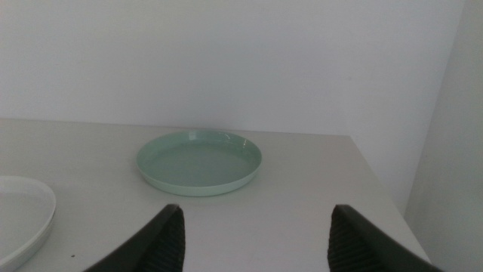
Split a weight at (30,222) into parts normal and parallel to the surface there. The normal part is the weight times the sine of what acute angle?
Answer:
about 84°
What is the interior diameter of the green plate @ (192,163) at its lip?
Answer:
about 18 cm
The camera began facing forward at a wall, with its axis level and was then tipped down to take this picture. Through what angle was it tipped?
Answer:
about 23°
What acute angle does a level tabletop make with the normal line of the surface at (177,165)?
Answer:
about 90°
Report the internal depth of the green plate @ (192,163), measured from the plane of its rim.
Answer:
about 2 cm
